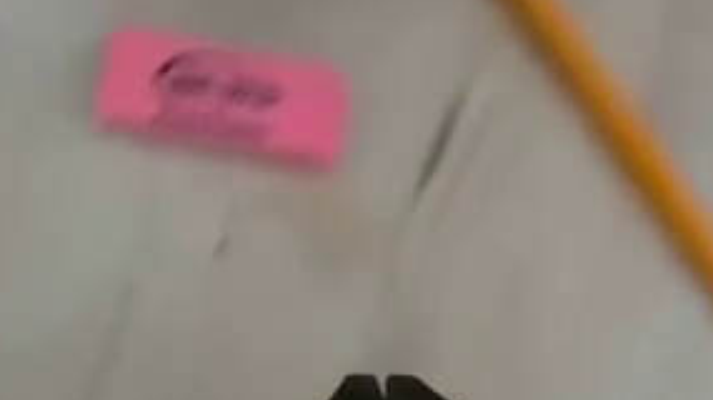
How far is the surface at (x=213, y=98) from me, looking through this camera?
Its depth is about 6.6 inches.

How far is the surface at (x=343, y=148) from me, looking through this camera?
Its depth is about 7.0 inches.

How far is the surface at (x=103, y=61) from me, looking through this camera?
Its depth is about 6.5 inches.

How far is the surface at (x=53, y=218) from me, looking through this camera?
Its depth is about 6.2 inches.

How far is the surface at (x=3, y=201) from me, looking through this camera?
Its depth is about 6.1 inches.

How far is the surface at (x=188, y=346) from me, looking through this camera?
Its depth is about 6.3 inches.

